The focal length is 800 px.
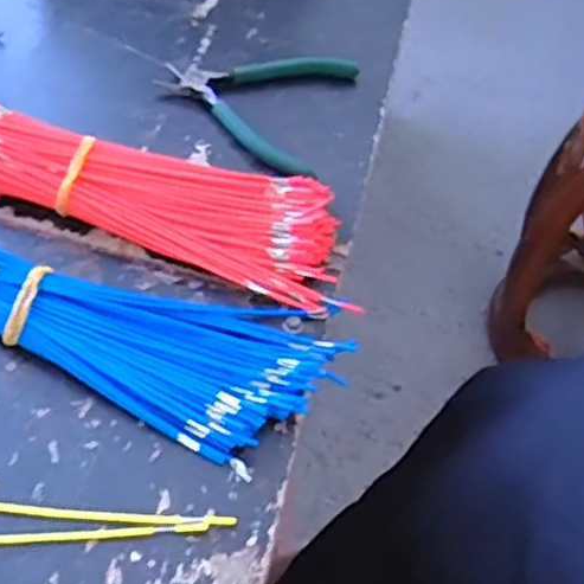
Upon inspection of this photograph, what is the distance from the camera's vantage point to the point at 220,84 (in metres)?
0.59

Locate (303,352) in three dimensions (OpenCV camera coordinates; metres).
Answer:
(0.006, 0.033, 0.442)

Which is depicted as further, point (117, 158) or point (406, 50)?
point (406, 50)

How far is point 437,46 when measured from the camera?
153.1 centimetres

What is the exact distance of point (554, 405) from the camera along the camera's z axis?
47.8 cm

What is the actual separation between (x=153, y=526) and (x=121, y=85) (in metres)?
0.35

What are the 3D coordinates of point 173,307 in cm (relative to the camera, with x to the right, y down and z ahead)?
(-6.8, 0.9, 45.3)

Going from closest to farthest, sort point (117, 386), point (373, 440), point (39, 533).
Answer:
point (39, 533) → point (117, 386) → point (373, 440)

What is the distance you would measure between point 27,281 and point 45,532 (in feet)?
0.45

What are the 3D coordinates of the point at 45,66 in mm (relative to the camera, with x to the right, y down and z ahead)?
(-190, -174, 598)

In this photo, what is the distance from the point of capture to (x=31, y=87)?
58.5 centimetres

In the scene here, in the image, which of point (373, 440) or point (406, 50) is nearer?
point (373, 440)

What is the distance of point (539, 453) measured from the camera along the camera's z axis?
0.48m

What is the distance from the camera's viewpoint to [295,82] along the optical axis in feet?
1.99

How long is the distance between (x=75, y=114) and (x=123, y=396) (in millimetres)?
258

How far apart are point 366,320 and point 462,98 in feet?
1.82

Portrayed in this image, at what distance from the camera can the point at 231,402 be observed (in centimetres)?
41.2

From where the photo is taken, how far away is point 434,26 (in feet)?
5.17

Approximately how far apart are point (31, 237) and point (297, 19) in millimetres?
326

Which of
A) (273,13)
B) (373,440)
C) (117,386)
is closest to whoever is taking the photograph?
(117,386)

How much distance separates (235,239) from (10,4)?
0.34 meters

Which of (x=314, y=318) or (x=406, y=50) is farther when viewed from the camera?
(x=406, y=50)

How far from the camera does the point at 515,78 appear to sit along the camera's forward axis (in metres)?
1.58
